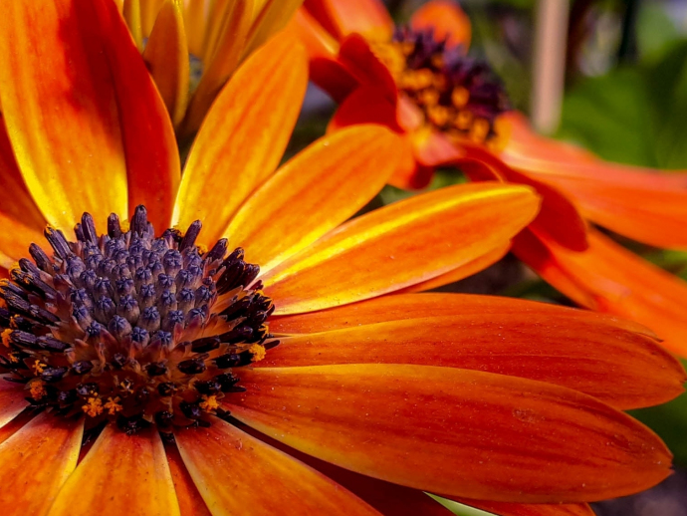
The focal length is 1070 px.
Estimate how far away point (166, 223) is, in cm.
7.6
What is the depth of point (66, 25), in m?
0.068
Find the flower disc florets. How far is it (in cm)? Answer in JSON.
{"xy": [132, 323], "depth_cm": 7.3}
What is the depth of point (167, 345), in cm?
7.2
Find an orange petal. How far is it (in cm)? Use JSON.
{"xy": [453, 430], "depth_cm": 5.9}
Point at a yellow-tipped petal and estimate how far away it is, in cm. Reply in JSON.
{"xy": [222, 56], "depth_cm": 7.0}
